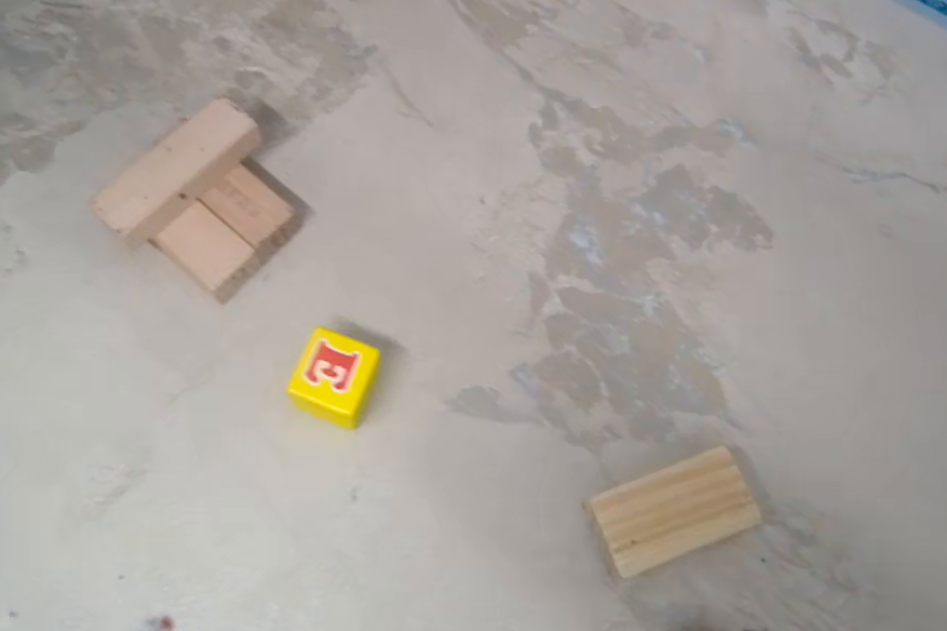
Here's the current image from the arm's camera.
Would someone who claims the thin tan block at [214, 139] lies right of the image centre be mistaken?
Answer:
yes
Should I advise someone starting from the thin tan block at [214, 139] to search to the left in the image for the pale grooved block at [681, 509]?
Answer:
no
